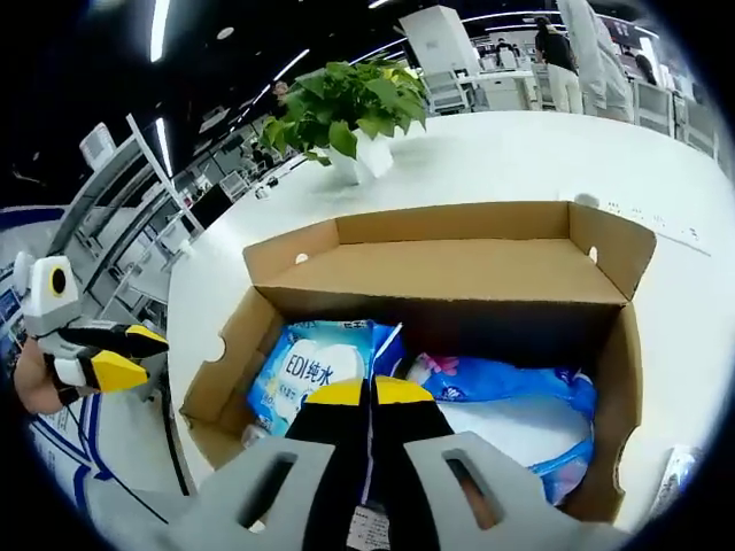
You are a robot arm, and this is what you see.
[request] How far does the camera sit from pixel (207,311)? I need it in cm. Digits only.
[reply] 44.6
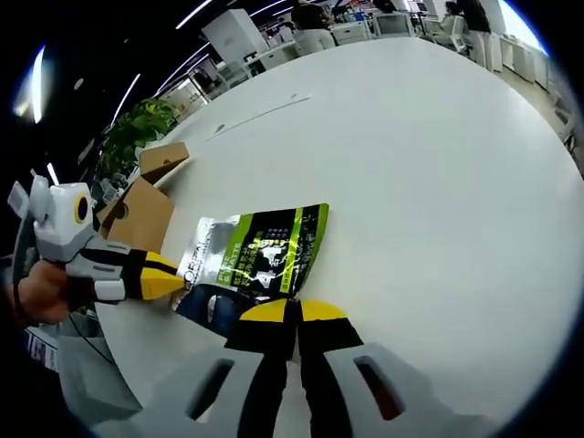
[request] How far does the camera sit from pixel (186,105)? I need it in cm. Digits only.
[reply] 465.7
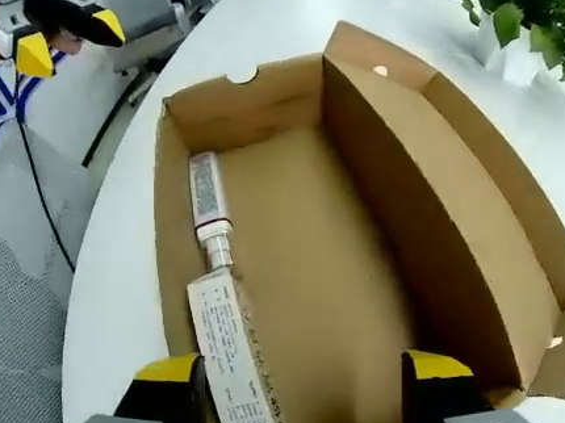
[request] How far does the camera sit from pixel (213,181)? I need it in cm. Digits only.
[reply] 23.2
